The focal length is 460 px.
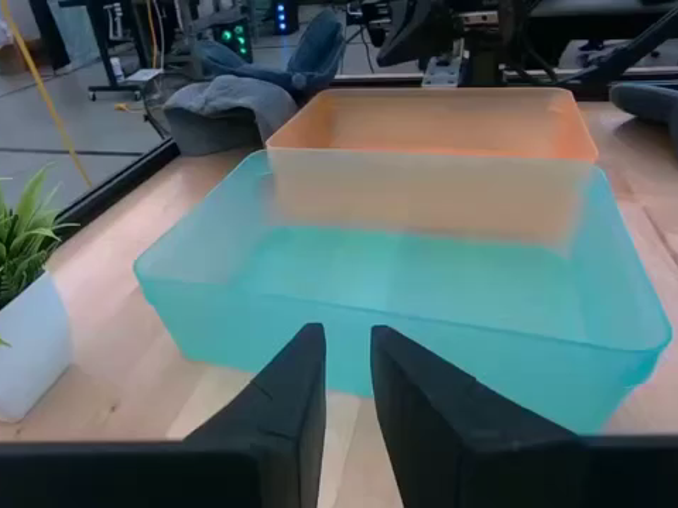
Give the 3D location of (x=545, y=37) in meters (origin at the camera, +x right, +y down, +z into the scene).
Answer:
(0.414, -0.437, 0.959)

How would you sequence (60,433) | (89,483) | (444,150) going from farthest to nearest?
(444,150) > (60,433) > (89,483)

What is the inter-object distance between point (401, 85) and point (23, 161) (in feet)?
10.74

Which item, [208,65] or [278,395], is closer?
[278,395]

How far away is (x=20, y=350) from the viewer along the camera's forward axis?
23.1cm

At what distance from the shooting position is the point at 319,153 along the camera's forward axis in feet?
1.20

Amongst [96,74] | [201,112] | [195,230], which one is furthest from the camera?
[96,74]

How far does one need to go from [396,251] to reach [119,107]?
433.8 centimetres

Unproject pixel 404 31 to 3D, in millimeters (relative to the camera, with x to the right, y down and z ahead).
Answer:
(68, -233, 487)

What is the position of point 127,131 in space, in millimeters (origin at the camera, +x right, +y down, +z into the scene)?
(-1617, -936, 3370)

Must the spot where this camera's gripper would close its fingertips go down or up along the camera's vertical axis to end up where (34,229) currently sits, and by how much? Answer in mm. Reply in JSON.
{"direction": "up", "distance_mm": 33}

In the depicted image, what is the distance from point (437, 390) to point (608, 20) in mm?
1053

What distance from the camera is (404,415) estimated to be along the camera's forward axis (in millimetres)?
81

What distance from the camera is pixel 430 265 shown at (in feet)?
1.14

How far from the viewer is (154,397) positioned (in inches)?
9.99

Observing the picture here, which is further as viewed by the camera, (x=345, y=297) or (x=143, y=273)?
(x=345, y=297)

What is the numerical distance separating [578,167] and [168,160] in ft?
1.45

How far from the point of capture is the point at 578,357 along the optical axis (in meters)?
0.18

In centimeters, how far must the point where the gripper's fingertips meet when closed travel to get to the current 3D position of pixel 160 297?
16.5

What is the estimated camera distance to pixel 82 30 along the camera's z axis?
15.528ft

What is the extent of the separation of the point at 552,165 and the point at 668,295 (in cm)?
10.8

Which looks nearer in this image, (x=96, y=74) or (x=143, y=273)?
(x=143, y=273)

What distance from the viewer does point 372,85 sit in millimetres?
734

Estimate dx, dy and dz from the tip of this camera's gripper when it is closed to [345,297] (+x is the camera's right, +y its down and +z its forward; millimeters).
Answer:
(3, 10, 212)

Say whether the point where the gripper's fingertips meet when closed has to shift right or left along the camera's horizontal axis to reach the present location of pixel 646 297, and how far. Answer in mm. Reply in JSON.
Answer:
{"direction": "right", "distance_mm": 133}

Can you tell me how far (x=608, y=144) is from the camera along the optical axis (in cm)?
51.0

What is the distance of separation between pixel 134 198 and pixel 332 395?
1.105 ft
